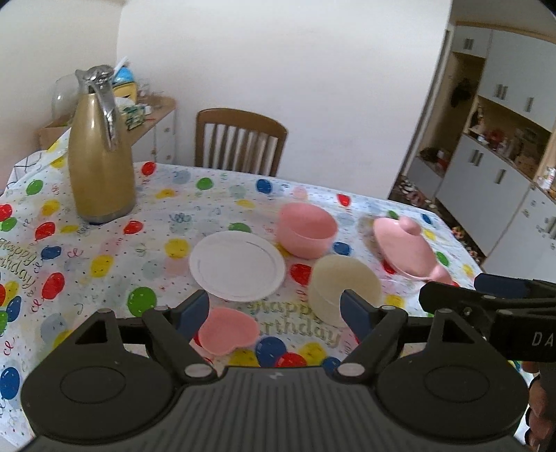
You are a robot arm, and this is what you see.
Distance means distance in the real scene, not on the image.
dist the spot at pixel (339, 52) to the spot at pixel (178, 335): 1332 millimeters
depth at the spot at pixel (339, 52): 1006 millimeters
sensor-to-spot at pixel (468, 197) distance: 2014 millimeters
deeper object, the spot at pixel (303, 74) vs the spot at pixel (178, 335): the spot at pixel (303, 74)
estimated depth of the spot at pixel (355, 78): 1088 millimeters
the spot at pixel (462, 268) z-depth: 548 millimeters
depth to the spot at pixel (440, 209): 2472 millimeters
